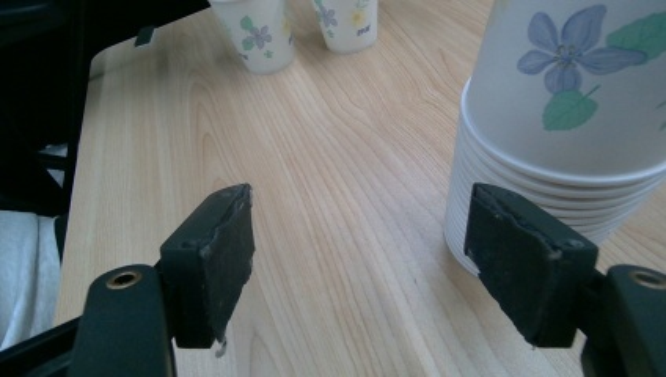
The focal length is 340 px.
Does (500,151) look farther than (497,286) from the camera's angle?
Yes

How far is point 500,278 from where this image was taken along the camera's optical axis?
0.09 metres

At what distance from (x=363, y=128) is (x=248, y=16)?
14.0 centimetres

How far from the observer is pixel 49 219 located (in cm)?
33.7

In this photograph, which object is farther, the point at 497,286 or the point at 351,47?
the point at 351,47

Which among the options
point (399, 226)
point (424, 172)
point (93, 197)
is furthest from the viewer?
point (93, 197)

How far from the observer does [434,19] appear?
0.34m

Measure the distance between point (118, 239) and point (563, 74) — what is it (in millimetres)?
280

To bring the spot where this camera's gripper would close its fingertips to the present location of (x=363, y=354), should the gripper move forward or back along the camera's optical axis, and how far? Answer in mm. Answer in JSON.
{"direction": "forward", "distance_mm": 60}

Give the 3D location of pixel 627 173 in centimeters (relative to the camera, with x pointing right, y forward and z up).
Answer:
(8.9, 10.2, 0.5)

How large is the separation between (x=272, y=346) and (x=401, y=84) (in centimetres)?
22.6

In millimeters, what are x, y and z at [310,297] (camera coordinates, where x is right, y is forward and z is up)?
(-12, 195, -62)

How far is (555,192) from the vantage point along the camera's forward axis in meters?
0.11

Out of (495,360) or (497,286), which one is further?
(495,360)

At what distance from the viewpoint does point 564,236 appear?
0.230 ft

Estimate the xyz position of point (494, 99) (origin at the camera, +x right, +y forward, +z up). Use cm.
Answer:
(5.1, 10.7, 2.8)

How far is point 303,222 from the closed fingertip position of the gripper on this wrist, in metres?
0.12

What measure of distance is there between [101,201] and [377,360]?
0.25 meters

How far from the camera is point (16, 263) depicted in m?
0.27

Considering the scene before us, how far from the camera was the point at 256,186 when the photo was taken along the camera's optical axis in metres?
0.25

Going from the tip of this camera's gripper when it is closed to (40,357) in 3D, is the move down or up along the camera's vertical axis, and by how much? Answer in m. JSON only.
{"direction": "down", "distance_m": 0.022}

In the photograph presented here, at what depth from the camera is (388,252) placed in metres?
0.20

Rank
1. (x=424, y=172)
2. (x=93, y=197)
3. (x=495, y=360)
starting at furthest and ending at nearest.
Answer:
(x=93, y=197)
(x=424, y=172)
(x=495, y=360)

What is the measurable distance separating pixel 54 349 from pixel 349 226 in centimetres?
16.8

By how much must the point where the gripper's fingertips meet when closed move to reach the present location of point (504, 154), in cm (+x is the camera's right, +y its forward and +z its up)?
(4.9, 0.1, 2.0)

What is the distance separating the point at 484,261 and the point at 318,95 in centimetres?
24.3

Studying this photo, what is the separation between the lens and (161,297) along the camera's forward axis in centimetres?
6.2
